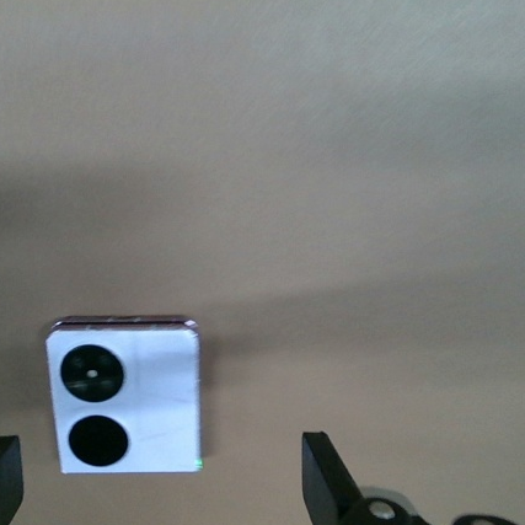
<question>Work out how much the end effector should move sideways and vertically to point at the phone. (Unit: cm)</question>
<answer>2.2 centimetres left / 0.3 centimetres up</answer>
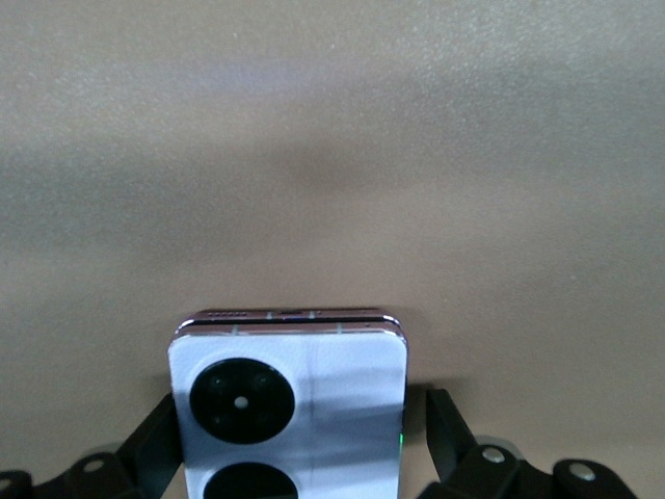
<question>Work out how much the end effector should move sideways and vertically to point at the phone. (Unit: cm)</question>
<answer>0.3 centimetres left / 2.1 centimetres up</answer>
